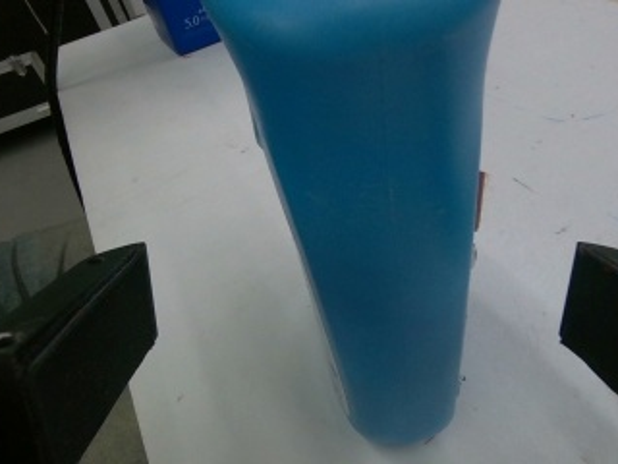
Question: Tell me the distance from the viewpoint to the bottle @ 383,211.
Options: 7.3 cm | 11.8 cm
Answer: 7.3 cm

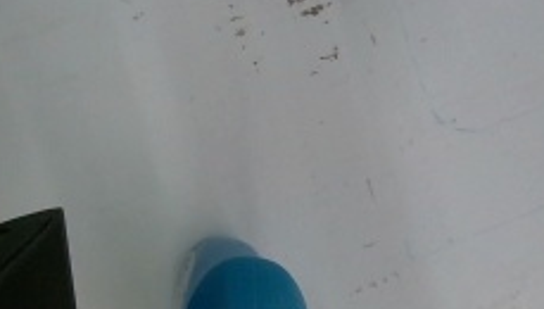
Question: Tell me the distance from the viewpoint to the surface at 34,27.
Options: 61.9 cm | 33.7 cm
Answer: 33.7 cm

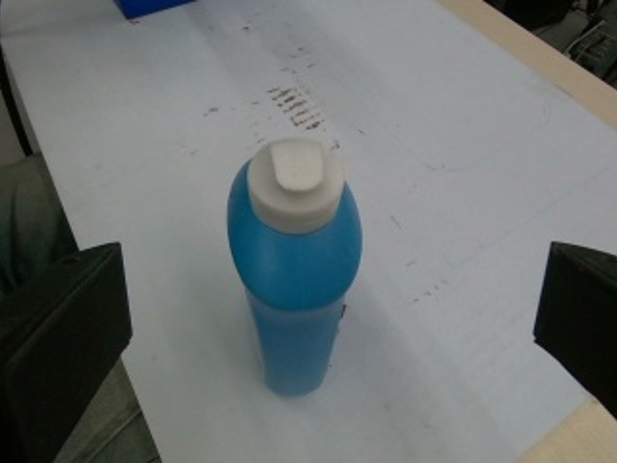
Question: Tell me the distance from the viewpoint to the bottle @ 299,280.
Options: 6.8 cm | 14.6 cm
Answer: 14.6 cm

